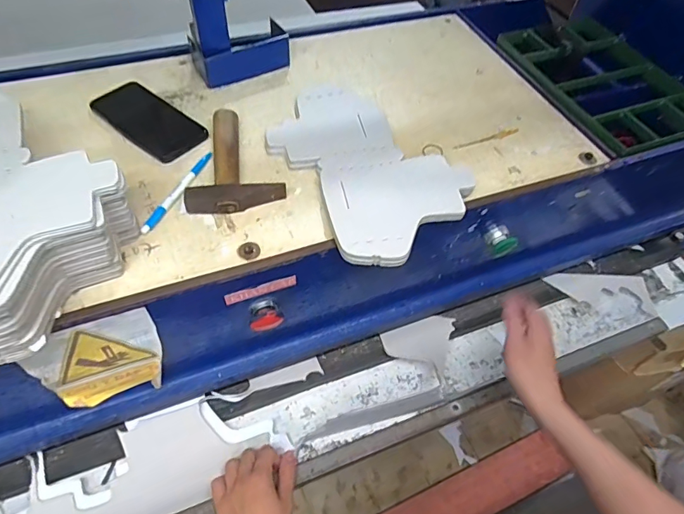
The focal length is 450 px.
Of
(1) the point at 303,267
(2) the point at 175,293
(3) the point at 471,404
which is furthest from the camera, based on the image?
(3) the point at 471,404

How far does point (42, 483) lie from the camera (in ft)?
1.859

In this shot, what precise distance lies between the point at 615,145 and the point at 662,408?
147.5cm

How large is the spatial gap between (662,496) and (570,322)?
371 mm

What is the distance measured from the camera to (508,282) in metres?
0.724

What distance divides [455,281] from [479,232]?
10.5 cm

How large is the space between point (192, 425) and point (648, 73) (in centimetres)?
87.7

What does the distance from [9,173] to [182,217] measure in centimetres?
16.3

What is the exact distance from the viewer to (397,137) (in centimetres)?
60.7

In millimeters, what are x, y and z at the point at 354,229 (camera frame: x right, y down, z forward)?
(14, -30, 489)

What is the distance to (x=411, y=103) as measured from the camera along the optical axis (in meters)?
0.651

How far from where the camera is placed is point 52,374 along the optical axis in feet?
1.565

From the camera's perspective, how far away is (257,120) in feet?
1.995

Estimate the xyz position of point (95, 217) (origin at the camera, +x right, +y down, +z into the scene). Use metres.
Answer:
(-0.219, -0.036, 0.403)

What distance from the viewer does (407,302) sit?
0.673 metres

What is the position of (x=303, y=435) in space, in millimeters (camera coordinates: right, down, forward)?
(-55, 251, 641)

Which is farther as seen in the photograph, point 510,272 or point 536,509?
point 536,509

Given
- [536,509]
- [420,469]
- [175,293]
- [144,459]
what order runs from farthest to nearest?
[420,469]
[536,509]
[144,459]
[175,293]

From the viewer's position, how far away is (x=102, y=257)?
432 mm

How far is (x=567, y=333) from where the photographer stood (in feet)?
2.497

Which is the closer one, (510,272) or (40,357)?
(40,357)

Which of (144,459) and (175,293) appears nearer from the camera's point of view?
(175,293)

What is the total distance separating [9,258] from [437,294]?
1.709ft
